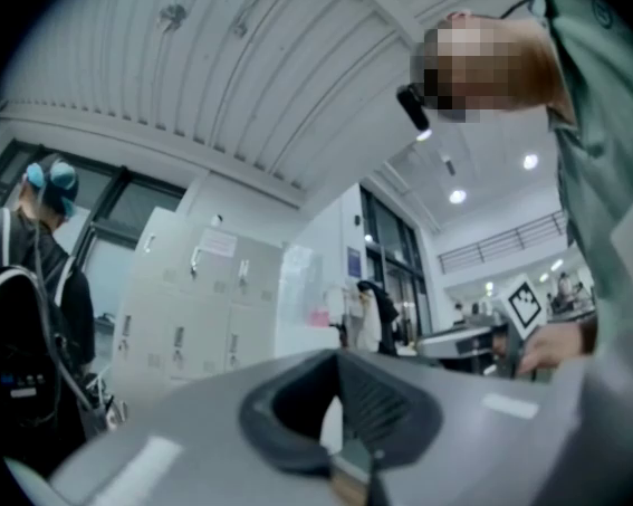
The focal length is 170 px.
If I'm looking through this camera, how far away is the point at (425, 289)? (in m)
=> Looks like 4.603 m.
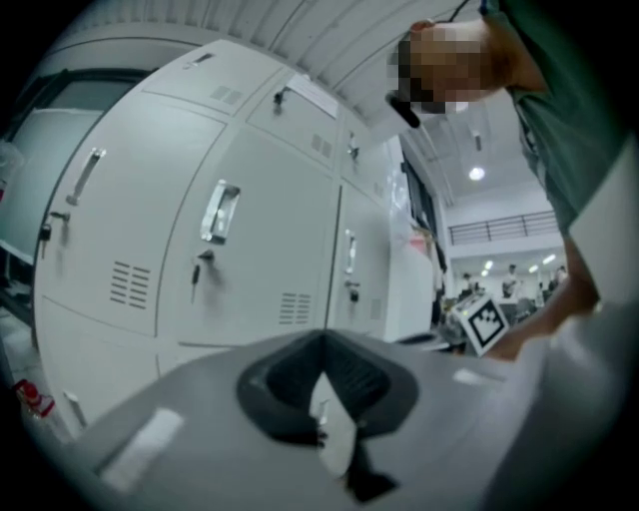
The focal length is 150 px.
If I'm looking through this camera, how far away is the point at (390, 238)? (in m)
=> Looks like 0.562 m.
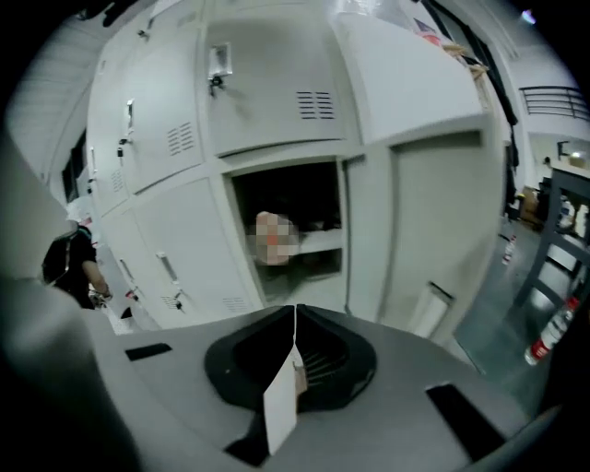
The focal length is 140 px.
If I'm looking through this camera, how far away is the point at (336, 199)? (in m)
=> Looks like 0.468 m.
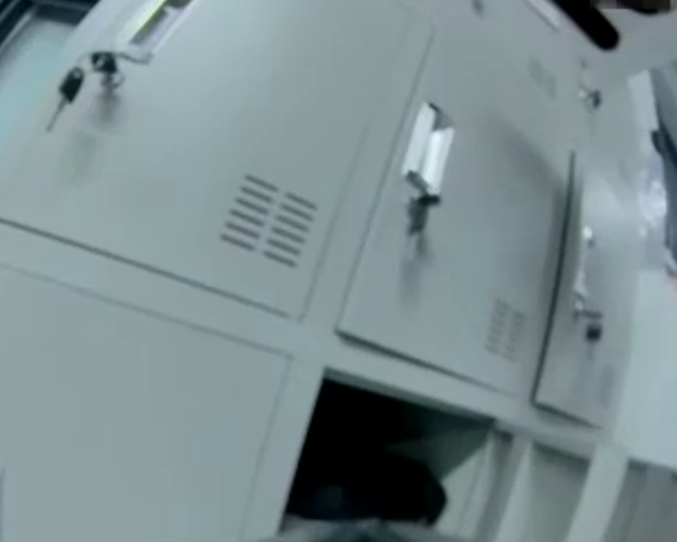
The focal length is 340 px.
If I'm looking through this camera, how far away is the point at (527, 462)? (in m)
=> Looks like 0.306 m.
